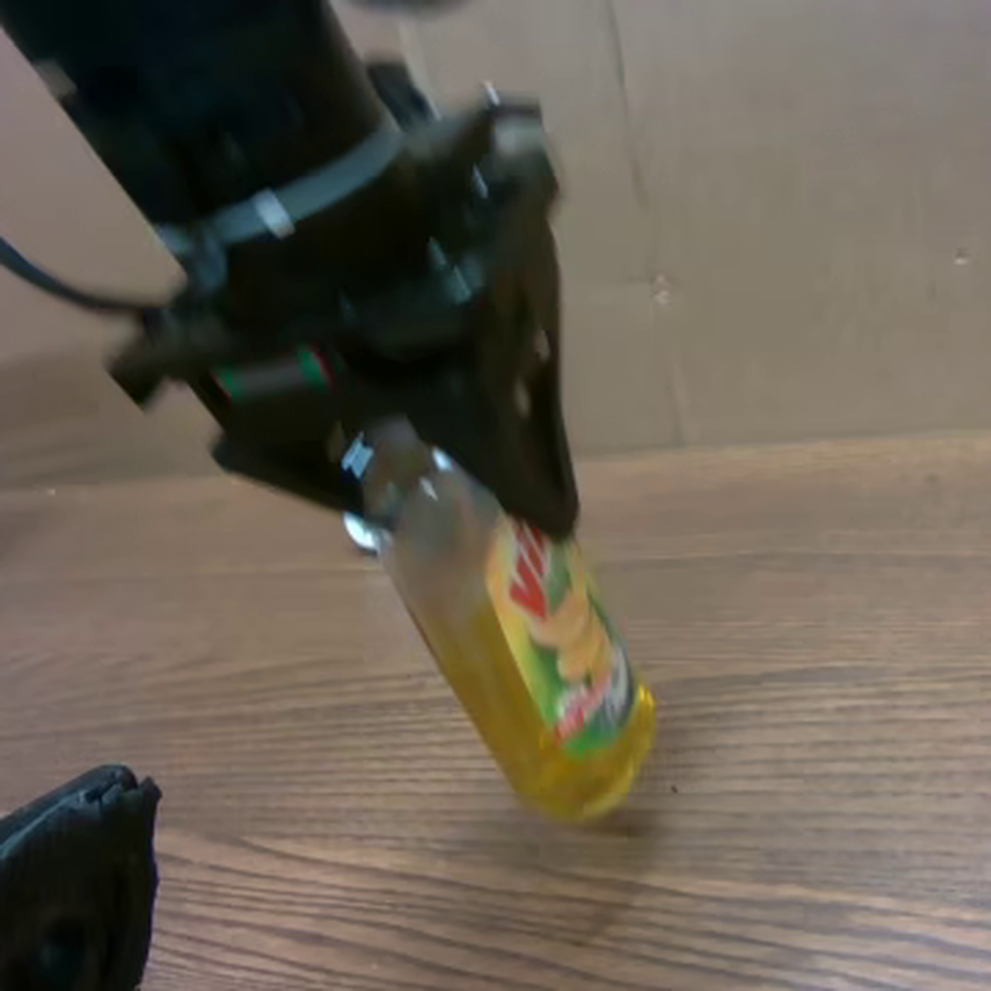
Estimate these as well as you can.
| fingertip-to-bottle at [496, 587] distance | 15.2 cm. |
